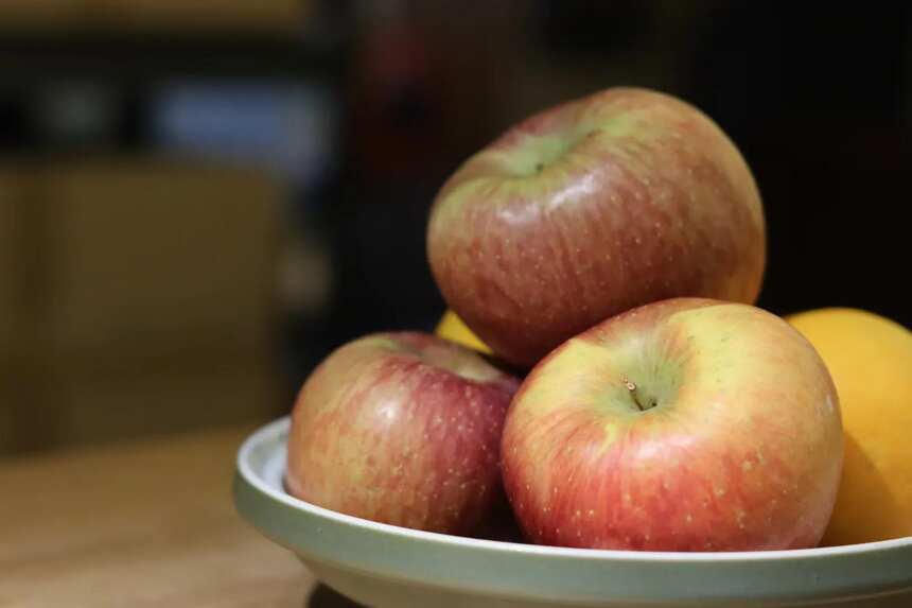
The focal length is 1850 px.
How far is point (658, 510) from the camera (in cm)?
43.0
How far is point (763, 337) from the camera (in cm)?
44.5
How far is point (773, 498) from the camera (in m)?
0.430
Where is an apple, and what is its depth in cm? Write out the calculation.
Location: (677, 435)
Edges: (502, 448), (839, 419)
Span in pixels = sqrt((839 - 502)^2 + (448 - 419)^2) = 338 px
True span: about 8.0 cm
Distance from the camera = focal length * true span / span in pixels = 1850 * 8.0 / 338 = 43.8 cm
